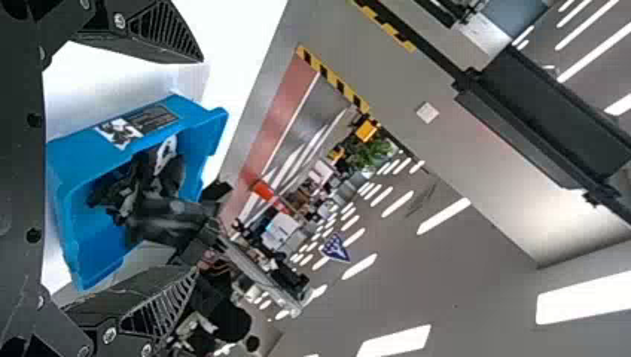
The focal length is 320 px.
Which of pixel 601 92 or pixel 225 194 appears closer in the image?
pixel 225 194

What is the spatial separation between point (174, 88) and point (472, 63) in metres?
2.46

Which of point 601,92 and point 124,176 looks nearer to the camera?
point 124,176

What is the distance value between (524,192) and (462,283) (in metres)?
1.47

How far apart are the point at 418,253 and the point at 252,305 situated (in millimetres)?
4431

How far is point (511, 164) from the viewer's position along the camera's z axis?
2296mm

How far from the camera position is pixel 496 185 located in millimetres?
2434

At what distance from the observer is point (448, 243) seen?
4362 mm

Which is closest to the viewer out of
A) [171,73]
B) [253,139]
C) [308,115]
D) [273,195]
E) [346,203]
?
[171,73]

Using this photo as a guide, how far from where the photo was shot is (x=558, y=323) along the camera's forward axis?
6.866 ft

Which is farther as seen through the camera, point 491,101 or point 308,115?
point 308,115

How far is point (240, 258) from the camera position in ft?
9.39

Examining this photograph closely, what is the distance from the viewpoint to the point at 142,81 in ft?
1.29

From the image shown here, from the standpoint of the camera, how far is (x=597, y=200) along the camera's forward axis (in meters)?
1.41

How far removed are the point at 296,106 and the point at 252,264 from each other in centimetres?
209.7

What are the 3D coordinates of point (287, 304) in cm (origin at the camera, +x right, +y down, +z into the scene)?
(-24.3, 111.0, 280.4)

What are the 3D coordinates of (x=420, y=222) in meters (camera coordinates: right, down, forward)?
(1.865, 0.808, 5.743)

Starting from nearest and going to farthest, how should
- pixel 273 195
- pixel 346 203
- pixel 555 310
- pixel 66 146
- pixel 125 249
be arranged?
pixel 66 146 < pixel 125 249 < pixel 555 310 < pixel 273 195 < pixel 346 203

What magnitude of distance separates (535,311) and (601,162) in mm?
1440

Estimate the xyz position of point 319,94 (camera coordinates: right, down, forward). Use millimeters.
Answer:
(46, -1154, 4483)

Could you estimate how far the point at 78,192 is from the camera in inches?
17.12

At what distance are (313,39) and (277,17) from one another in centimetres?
220.8

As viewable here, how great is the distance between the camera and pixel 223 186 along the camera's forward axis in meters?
2.97
